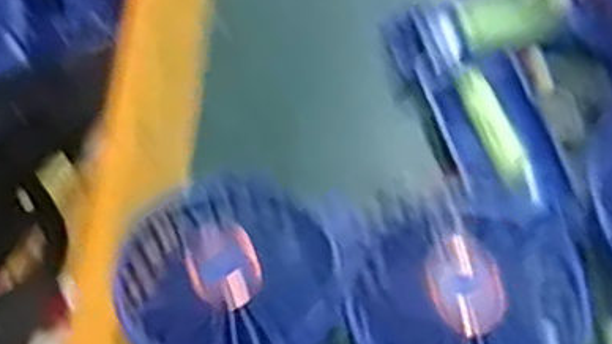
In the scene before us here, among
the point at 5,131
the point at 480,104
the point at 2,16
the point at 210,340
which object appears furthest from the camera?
the point at 2,16

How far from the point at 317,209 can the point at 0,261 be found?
1.241ft

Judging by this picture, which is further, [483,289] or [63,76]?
[63,76]

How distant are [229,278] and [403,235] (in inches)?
2.75

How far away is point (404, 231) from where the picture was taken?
0.419 meters

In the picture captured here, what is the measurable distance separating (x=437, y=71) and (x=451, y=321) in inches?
5.80

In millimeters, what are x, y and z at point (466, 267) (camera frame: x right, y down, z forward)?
(59, 35, 400)

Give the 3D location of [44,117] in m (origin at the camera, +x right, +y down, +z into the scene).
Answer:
(-0.178, -0.037, 0.727)

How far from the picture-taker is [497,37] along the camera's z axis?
1.636ft

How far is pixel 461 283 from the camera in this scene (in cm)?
39.7

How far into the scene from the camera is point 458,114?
1.613 feet

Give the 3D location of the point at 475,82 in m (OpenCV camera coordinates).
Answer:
(0.076, -0.040, 0.487)

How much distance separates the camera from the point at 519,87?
0.488 meters

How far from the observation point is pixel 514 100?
0.485m

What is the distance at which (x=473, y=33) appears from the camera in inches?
19.85

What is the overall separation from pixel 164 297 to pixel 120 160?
114 mm

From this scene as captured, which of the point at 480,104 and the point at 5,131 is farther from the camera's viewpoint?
the point at 5,131

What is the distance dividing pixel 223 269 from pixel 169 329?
30 millimetres

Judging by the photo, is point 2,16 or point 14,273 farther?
point 2,16

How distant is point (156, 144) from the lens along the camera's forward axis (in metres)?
0.506

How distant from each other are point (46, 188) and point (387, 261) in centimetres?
38.6

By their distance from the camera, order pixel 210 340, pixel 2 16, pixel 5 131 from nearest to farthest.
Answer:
1. pixel 210 340
2. pixel 5 131
3. pixel 2 16

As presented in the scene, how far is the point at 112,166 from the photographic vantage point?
0.501m
